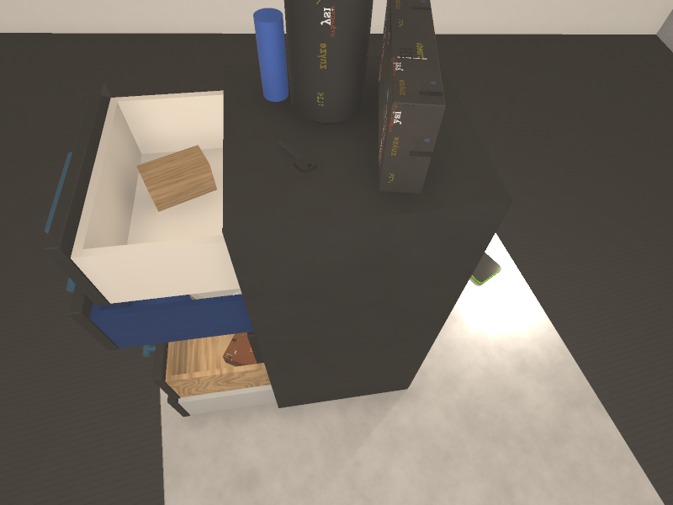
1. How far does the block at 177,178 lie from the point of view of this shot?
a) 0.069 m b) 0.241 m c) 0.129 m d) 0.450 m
d)
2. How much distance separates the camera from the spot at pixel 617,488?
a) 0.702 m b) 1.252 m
a)
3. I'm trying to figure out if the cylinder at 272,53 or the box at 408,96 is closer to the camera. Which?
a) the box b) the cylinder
a)
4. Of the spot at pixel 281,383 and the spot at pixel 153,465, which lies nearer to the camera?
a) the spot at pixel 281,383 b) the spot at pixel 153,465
a)
